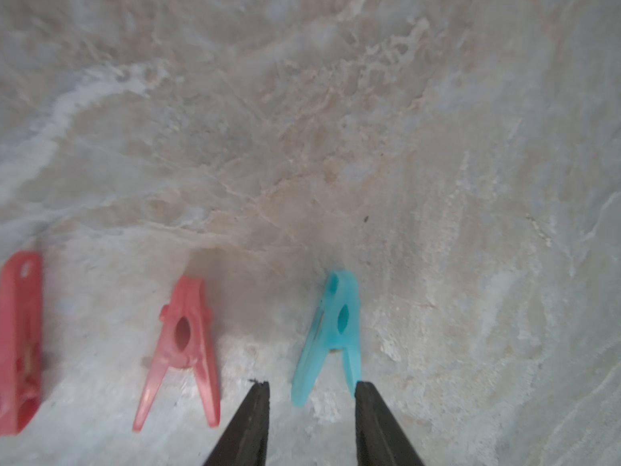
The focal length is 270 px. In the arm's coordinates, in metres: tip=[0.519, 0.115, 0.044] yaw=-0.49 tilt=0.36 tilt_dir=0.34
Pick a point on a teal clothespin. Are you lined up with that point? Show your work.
Teal clothespin: at (332, 327)
Where the gripper would land: (306, 366)
Gap right in the image ≈ 0.010 m
Gap up in the image ≈ 0.015 m
Image right, in the arm's axes = (cos(yaw), sin(yaw)) = (cos(-0.49), sin(-0.49)) = (0.882, -0.471)
Image up, in the arm's axes = (-sin(yaw), cos(yaw)) = (0.471, 0.882)
Move = gap right × image right + gap up × image up = 0.010 × (0.882, -0.471) + 0.015 × (0.471, 0.882) = (0.016, 0.009) m
New position = tip + move = (0.519, 0.115) + (0.016, 0.009) = (0.535, 0.124) m
Distance to move = √(0.016² + 0.009²) = 0.018 m
Lined up (within 0.02 m)? 0.018 < 0.02, so yes
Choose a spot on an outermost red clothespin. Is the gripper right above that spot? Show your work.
Outermost red clothespin: at (2, 352)
Where the gripper would land: (306, 366)
Gap right in the image ≈ -0.095 m
Gap up in the image ≈ 0.021 m
Image right, in the arm's axes = (cos(yaw), sin(yaw)) = (cos(-0.49), sin(-0.49)) = (0.882, -0.471)
Image up, in the arm's axes = (-sin(yaw), cos(yaw)) = (0.471, 0.882)
Move = gap right × image right + gap up × image up = -0.095 × (0.882, -0.471) + 0.021 × (0.471, 0.882) = (-0.074, 0.063) m
New position = tip + move = (0.519, 0.115) + (-0.074, 0.063) = (0.445, 0.178) m
Distance to move = √((-0.074)² + 0.063²) = 0.097 m
Lined up (within 0.02 m)? 0.097 ≥ 0.02, so no
